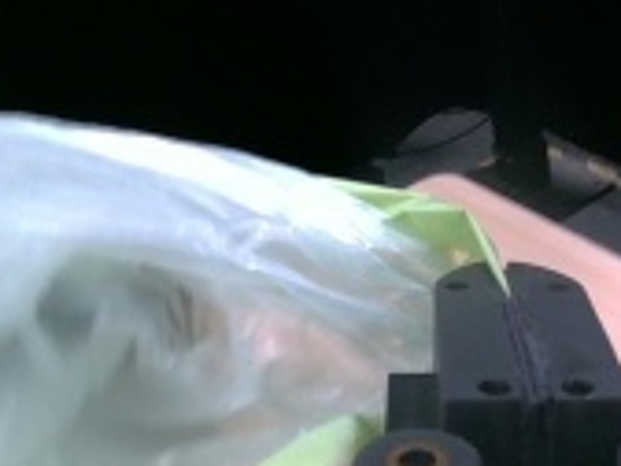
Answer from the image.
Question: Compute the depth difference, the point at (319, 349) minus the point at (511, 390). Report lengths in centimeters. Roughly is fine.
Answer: 8 cm

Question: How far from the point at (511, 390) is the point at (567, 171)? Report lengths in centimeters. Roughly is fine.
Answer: 189 cm

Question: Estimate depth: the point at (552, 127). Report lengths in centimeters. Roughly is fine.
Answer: 167 cm

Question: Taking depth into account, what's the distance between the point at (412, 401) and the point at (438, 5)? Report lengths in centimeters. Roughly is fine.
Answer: 173 cm

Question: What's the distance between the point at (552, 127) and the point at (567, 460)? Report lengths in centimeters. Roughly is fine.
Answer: 169 cm

